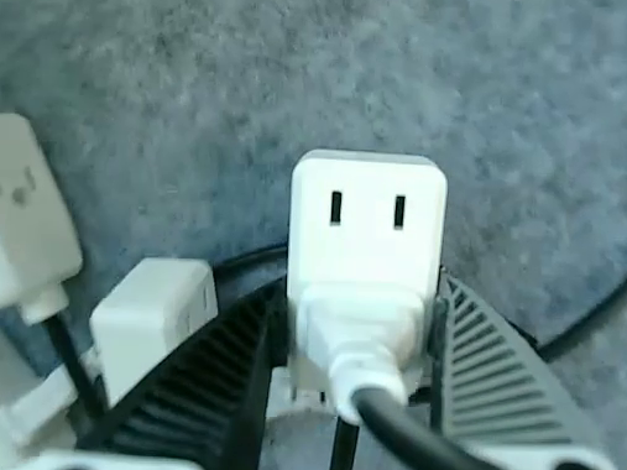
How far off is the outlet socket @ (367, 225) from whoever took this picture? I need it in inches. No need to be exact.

around 5in

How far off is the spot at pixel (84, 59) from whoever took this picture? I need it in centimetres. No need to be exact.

around 16cm

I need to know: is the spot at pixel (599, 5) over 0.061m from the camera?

yes

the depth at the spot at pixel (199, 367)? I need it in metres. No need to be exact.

around 0.10m

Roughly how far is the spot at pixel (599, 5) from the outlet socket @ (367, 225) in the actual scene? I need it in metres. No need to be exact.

around 0.08m

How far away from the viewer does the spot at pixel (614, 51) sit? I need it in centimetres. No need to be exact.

around 13cm

